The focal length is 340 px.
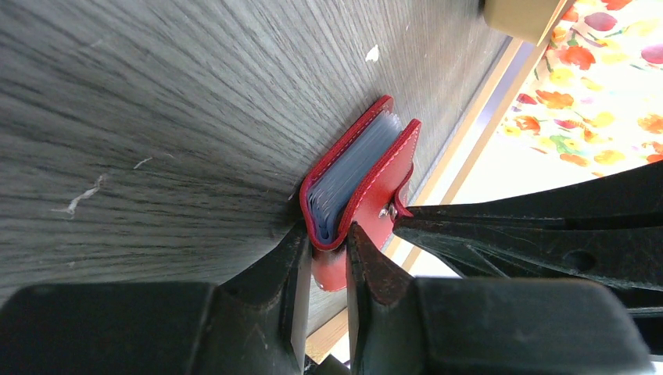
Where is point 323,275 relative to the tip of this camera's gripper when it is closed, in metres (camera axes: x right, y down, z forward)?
(-0.002, 0.024, 0.018)

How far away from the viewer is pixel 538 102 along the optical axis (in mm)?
454

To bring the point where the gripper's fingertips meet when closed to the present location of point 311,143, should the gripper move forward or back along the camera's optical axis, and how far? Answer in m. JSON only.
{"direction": "back", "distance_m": 0.025}

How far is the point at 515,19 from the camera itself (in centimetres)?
21.1

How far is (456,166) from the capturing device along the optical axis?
16.66 inches

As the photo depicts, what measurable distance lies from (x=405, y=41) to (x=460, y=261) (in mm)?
112

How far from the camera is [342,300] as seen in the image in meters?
0.388

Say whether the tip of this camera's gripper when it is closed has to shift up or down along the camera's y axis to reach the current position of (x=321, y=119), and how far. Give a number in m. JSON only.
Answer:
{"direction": "up", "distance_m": 0.043}

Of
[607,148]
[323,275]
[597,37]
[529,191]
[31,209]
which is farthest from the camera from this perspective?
[529,191]

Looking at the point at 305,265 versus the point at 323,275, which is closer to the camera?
the point at 305,265

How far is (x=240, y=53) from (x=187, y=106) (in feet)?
0.054

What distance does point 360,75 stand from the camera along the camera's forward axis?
12.9cm

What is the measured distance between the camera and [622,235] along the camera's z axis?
0.119 metres

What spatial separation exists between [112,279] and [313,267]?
9.5 cm

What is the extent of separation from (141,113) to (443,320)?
60mm

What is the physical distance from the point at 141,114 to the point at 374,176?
8.4 cm

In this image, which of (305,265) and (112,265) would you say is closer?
(112,265)

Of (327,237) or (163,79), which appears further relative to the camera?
(327,237)

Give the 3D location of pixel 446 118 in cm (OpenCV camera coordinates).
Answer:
(11.7, -7.3, 34.4)

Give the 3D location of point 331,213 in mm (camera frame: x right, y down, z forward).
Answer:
(0, 9, 131)

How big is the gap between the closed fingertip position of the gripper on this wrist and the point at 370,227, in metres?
0.026

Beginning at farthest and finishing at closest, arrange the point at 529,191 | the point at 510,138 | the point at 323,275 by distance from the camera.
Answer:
the point at 529,191 > the point at 510,138 > the point at 323,275

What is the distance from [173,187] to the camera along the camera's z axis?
7.8cm

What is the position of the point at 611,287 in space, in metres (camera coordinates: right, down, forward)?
(0.105, 0.036, 0.125)

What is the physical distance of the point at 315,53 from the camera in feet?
0.318

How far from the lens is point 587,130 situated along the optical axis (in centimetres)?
45.0

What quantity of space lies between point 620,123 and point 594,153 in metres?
0.071
